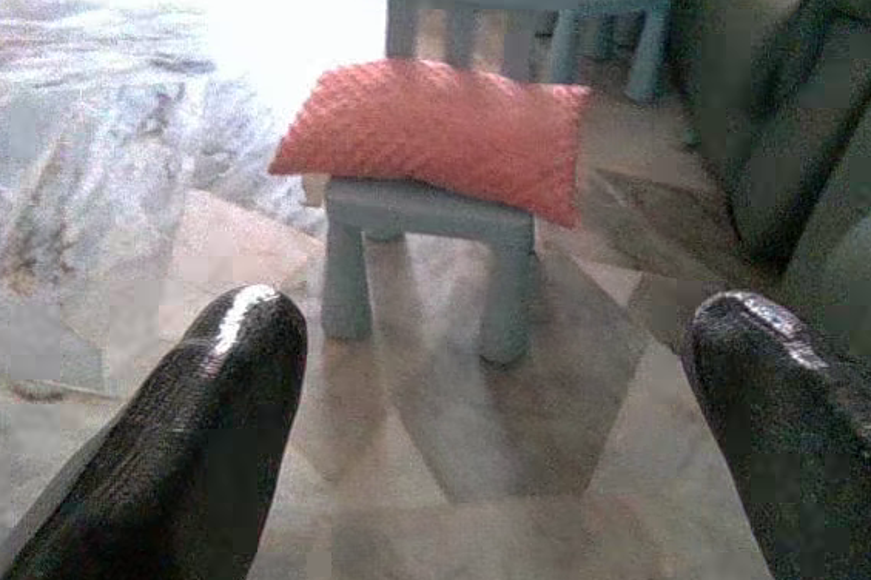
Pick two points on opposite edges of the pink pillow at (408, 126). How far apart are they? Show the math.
Actual size ≈ 40.1 cm
Endpoints: (302, 108), (577, 157)
Size in the image = √((577 - 302)² + (157 - 108)²) = 279 px
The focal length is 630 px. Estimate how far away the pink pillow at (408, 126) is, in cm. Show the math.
Distance from the camera = focal length × actual size / size in the image = 630 × 40.1 / 279 = 90.5 cm
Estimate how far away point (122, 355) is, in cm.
102.1
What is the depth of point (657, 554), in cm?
84.2
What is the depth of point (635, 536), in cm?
85.8
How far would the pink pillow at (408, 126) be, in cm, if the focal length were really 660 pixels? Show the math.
Distance from the camera = focal length × actual size / size in the image = 660 × 40.1 / 279 = 94.9 cm
